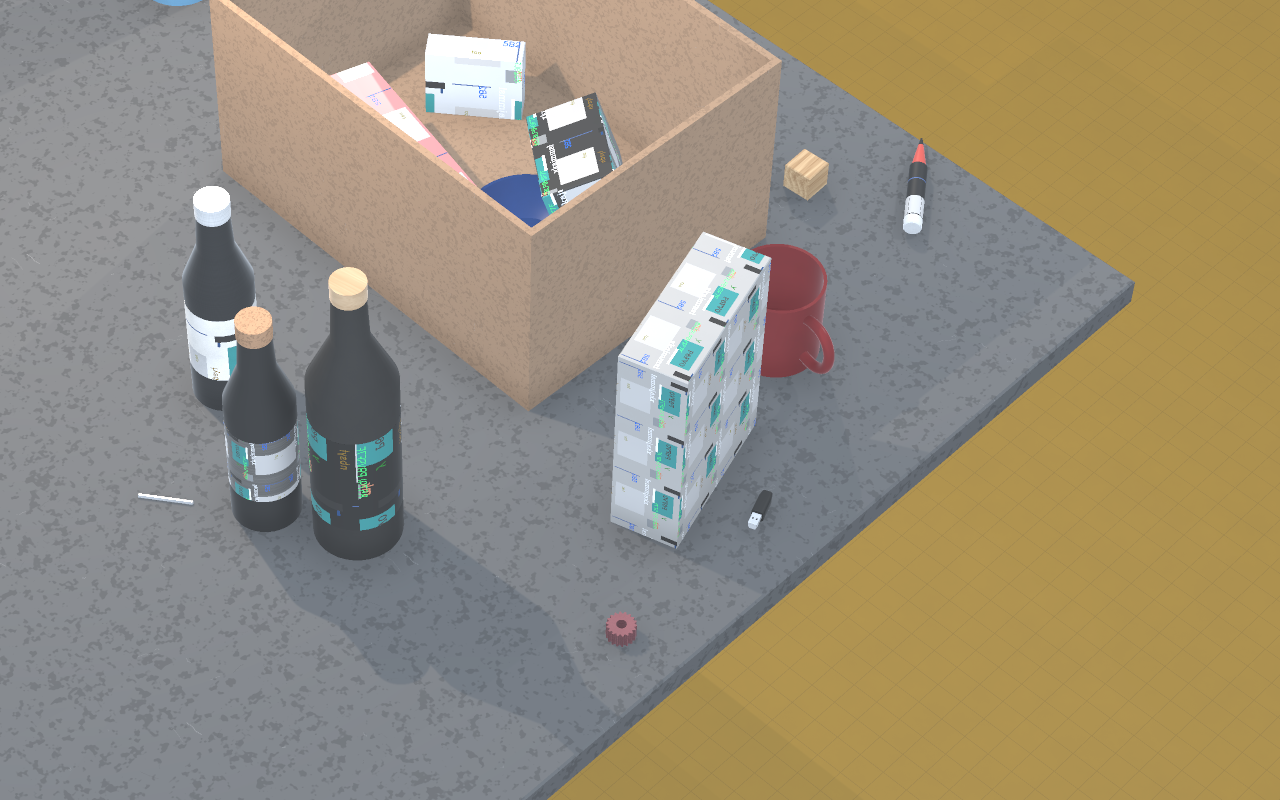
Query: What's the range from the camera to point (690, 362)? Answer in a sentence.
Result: Point (690, 362) lies at roughly 2.70 m from the camera.
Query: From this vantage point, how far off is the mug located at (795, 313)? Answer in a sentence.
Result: The camera is separated from the mug located at (795, 313) by 2.92 m.
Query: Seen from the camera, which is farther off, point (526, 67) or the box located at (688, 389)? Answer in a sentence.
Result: Of point (526, 67) and the box located at (688, 389), the one farther from the camera is point (526, 67).
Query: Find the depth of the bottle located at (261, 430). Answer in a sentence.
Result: From the look of it, the bottle located at (261, 430) is 2.75 m from the camera.
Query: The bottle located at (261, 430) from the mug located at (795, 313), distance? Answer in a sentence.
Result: The segment joining the bottle located at (261, 430) and the mug located at (795, 313) has a length of 0.48 m.
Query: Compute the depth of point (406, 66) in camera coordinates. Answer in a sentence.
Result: Relative to the camera, point (406, 66) sits at a depth of 3.21 m.
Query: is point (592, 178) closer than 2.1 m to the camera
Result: No
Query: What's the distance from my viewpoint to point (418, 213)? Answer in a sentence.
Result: Point (418, 213) has a depth from the camera of 2.89 m.
